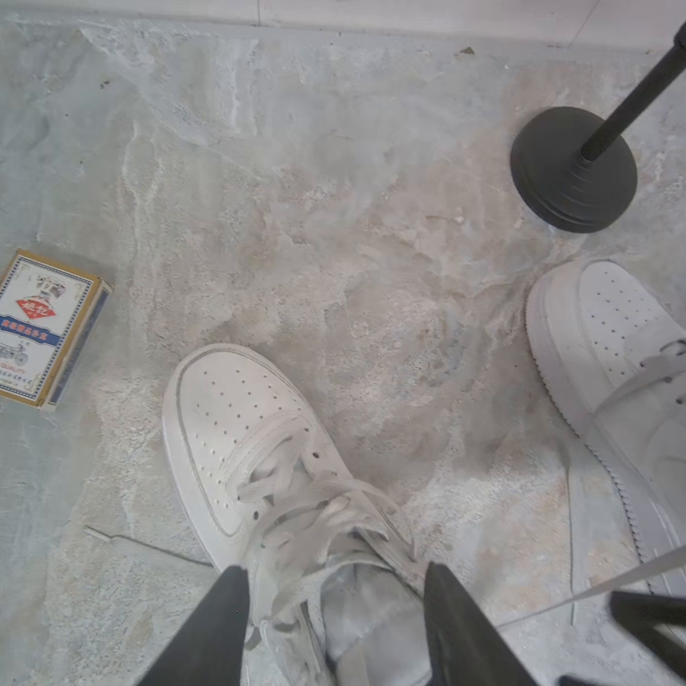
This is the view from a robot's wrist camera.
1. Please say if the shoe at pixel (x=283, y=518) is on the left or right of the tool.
Left
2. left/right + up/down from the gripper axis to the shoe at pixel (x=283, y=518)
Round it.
3 centimetres left; 7 centimetres down
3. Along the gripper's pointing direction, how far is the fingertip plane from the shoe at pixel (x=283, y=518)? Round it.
About 8 centimetres
